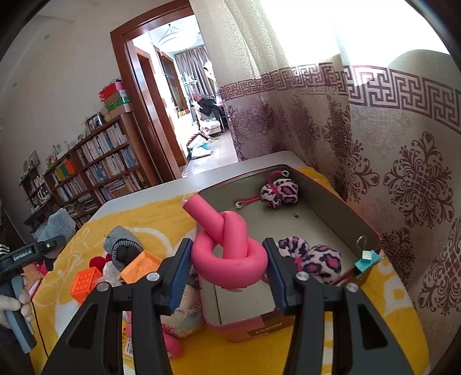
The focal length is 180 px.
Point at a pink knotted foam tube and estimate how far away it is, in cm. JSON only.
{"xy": [230, 251], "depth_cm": 10.0}
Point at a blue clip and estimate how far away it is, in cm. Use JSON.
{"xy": [365, 262], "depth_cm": 10.5}
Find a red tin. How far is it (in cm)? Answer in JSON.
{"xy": [316, 222], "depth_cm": 24.0}
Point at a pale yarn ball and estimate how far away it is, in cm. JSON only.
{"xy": [184, 314], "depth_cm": 13.6}
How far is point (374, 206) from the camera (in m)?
0.190
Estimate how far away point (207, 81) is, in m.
3.807
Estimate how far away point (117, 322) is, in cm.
5.3
